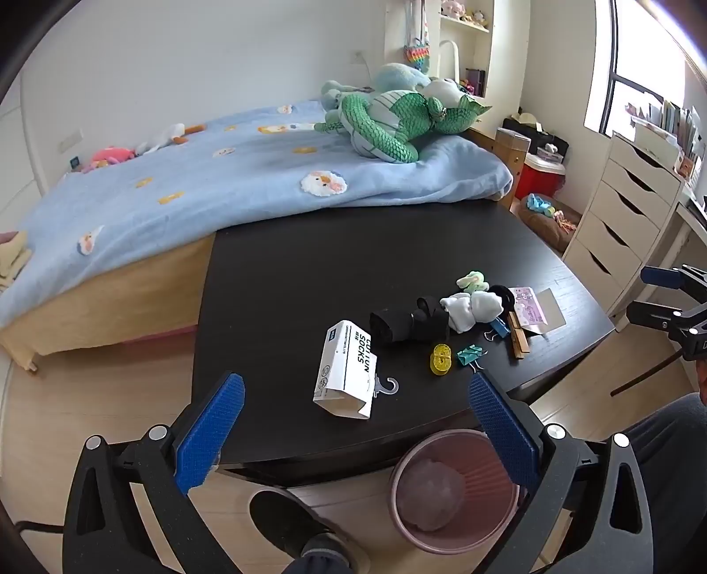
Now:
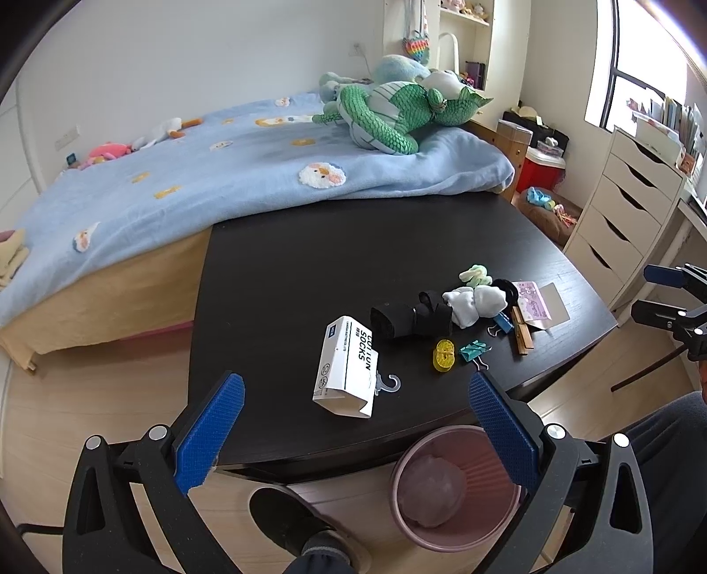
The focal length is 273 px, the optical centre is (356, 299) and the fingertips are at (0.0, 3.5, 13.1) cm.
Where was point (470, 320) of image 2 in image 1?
[467, 325]
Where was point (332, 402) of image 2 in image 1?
[332, 403]
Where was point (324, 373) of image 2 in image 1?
[324, 374]
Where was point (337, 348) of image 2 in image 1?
[337, 351]
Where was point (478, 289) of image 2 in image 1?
[475, 295]
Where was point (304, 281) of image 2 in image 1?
[305, 287]
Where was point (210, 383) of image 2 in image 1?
[211, 384]
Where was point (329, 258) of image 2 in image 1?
[330, 265]
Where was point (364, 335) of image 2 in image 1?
[363, 338]
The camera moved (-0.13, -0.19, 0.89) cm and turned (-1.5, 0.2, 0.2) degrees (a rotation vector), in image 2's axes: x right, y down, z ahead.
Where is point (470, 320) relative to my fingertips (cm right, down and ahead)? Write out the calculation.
Match in image 1: (467, 325)
Lens distortion: small
With the camera's turn undone = (467, 325) rotated by (1.5, -0.2, -0.2) degrees = (466, 317)
Parallax in x = 466 - 470 = -4 px, too small to triangulate
Depth ~ 27.4 cm
Right of the camera ~ 12.2 cm
Down from the camera ~ 2.2 cm
From the fingertips = (right, down, depth) - fingertips = (12.2, 2.2, 27.4) - (0.0, 3.5, 13.1) = (12.2, -1.3, 14.3) cm
Would closing now pinch that exact spot? no
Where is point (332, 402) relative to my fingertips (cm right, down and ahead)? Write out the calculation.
Match in image 1: (332, 403)
Lens distortion: small
With the camera's turn undone = (332, 403) rotated by (1.5, -0.2, -0.2) degrees = (332, 395)
Parallax in y = 395 - 402 = -7 px, too small to triangulate
Depth ~ 19.4 cm
Right of the camera ~ -1.8 cm
Down from the camera ~ 7.7 cm
From the fingertips = (right, down, depth) - fingertips = (-1.8, 7.7, 19.4) - (0.0, 3.5, 13.1) = (-1.8, 4.2, 6.3) cm
Would closing now pinch that exact spot? no
